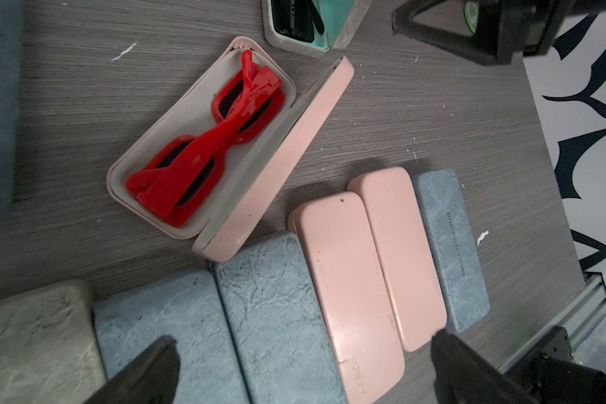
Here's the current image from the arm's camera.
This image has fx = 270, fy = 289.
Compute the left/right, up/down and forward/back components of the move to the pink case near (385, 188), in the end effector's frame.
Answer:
right: 3.2 inches; down: 1.0 inches; forward: 7.0 inches
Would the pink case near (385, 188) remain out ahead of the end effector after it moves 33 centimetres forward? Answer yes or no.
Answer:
no
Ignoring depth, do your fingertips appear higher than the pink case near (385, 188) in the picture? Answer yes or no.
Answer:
no
